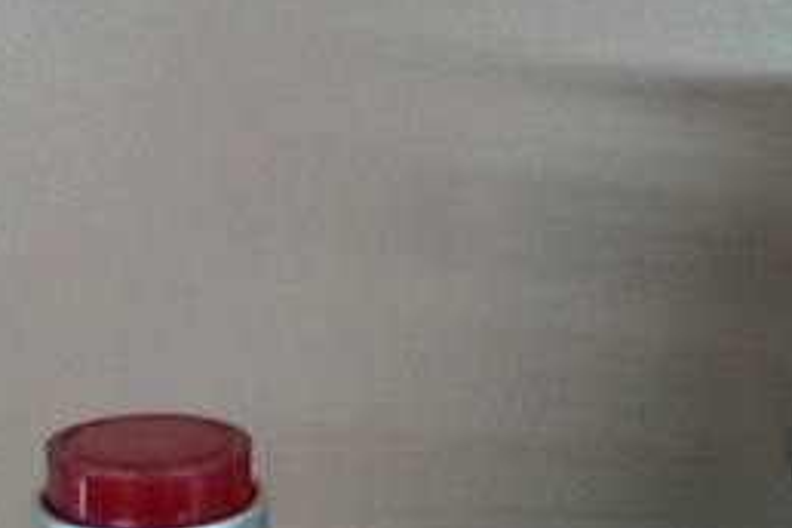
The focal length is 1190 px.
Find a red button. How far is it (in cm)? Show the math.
Location: (127, 474)
Opposite edges: (50, 472), (250, 472)
Apparent size = 250 - 50 = 200 px
Physical size ≈ 2.2 cm
Depth = focal length × physical size / apparent size = 1190 × 2.2 / 200 = 13.1 cm
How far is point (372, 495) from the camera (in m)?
0.46
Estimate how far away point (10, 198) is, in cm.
42.8
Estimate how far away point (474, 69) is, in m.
0.42
